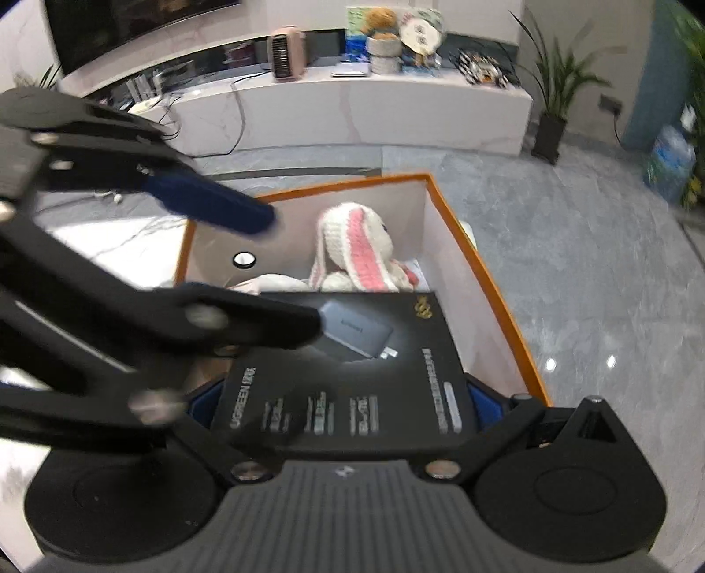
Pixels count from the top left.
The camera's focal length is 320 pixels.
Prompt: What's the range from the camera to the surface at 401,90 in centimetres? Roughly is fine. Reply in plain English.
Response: Looks like 101 centimetres.

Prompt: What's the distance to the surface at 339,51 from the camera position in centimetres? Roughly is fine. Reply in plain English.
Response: That's 110 centimetres.

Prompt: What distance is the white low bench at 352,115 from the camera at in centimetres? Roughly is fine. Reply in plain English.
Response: I'd estimate 112 centimetres.

